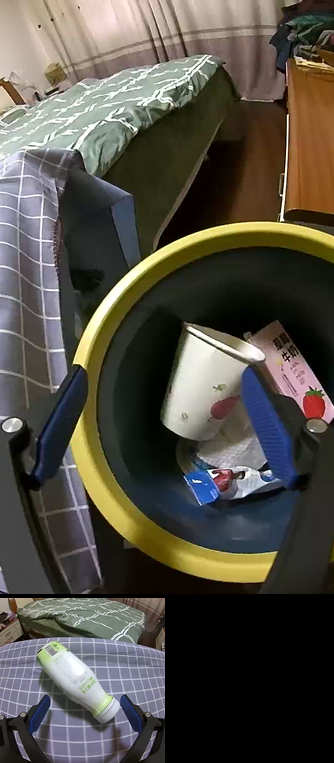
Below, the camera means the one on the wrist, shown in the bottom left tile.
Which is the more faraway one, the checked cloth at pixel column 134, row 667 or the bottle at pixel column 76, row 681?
The checked cloth.
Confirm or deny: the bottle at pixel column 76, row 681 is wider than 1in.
Yes.
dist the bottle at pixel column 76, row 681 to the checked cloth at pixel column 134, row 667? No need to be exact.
Approx. 14cm.
